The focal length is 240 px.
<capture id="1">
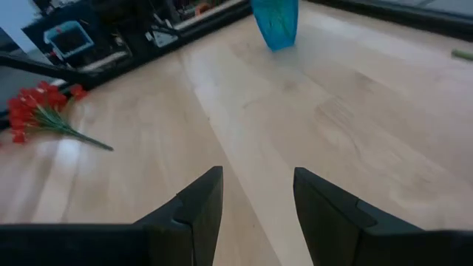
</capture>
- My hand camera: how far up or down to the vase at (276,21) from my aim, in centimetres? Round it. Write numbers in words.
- up by nine centimetres
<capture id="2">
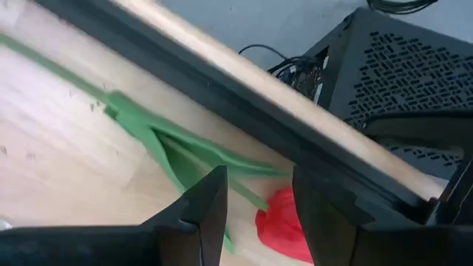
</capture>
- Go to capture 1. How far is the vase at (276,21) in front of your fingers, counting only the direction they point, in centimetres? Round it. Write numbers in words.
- thirty centimetres
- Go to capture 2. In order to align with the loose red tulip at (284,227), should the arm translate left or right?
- right
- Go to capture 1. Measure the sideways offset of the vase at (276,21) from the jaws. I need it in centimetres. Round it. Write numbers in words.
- right by five centimetres
